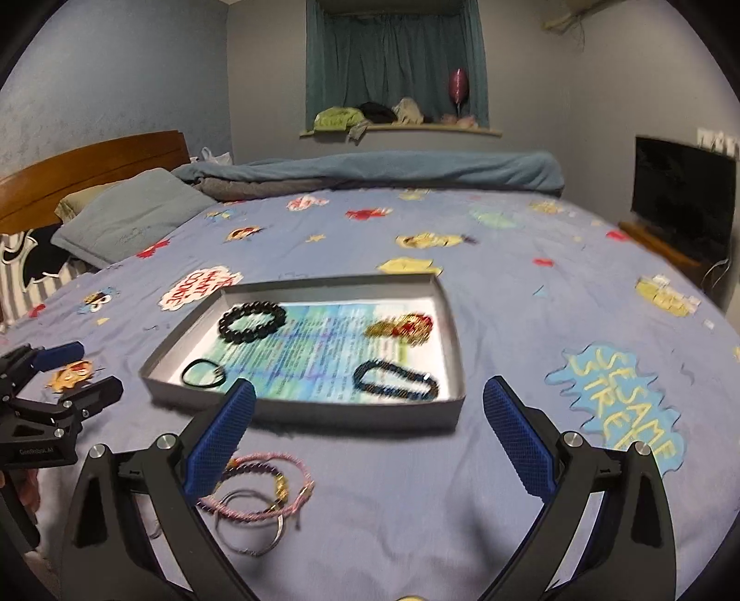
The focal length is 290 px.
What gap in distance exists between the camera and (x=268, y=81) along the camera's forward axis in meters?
1.747

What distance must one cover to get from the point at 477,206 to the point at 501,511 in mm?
792

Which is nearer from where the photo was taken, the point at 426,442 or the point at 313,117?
the point at 426,442

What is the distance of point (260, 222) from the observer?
2.549ft

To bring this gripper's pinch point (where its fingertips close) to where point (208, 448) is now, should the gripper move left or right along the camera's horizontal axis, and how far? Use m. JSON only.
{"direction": "left", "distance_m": 0.046}

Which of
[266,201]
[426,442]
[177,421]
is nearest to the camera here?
[426,442]

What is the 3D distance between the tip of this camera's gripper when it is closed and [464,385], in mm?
84

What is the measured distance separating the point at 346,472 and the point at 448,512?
0.236 ft

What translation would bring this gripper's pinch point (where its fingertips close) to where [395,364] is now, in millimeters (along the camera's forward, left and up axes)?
(125, -25, -19)

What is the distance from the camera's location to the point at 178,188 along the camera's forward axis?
1.017m

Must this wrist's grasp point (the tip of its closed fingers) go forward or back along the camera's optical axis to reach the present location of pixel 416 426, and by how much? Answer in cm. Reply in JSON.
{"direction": "forward", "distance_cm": 5.5}

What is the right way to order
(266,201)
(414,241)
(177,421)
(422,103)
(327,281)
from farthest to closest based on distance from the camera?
(422,103) > (266,201) > (414,241) > (327,281) > (177,421)

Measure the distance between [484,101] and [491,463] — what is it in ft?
8.001

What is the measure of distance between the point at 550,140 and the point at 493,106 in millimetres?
563

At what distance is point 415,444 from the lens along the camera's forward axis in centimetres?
17.9

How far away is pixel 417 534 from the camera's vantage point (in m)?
0.120

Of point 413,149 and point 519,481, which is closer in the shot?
point 519,481

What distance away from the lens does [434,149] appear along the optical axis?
1.979 m

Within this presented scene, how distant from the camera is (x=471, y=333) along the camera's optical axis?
0.276 metres

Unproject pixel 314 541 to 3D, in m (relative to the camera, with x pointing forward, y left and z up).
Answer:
(0.120, 0.030, -0.138)

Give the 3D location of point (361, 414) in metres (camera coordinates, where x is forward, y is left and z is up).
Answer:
(0.180, 0.003, -0.074)

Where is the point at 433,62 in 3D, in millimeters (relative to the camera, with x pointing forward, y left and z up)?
(1980, -651, 2355)

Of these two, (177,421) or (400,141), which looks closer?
(177,421)

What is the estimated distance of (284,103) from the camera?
1867 millimetres

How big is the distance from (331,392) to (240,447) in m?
0.090

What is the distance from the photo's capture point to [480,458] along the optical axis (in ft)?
0.525

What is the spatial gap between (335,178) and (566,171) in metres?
2.087
